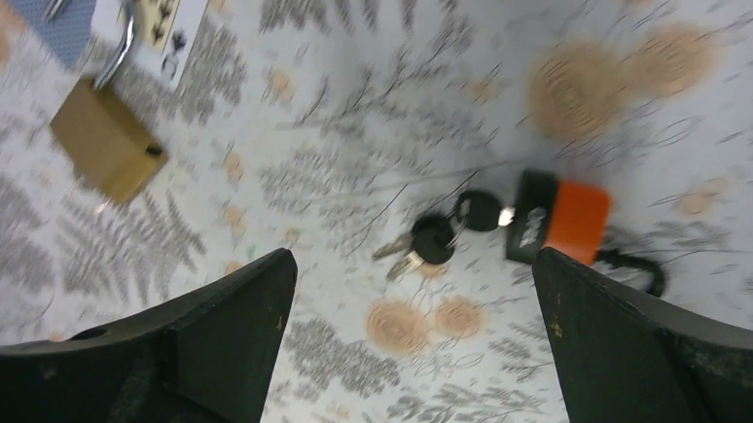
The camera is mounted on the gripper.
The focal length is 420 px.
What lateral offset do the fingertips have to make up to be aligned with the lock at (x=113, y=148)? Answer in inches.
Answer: 7 inches left
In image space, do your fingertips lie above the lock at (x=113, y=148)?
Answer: no
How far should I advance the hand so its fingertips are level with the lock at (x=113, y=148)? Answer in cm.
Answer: ~11 centimeters
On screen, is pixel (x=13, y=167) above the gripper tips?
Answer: yes
